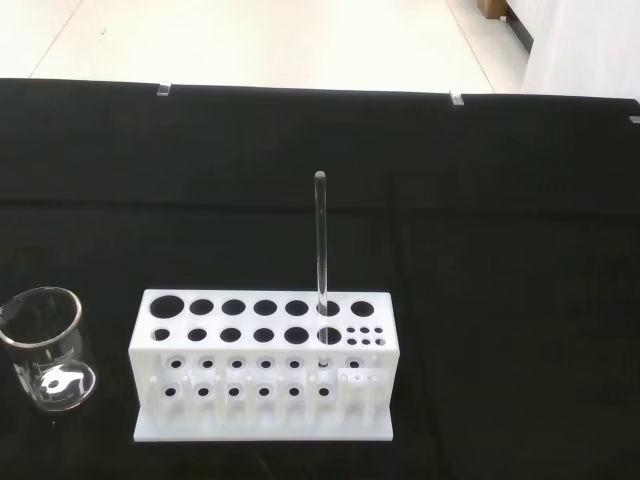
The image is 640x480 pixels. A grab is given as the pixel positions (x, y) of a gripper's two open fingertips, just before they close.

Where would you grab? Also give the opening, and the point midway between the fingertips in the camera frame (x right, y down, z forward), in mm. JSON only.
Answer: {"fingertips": [[283, 211], [360, 212]], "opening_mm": 58, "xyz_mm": [0, -22, 457]}

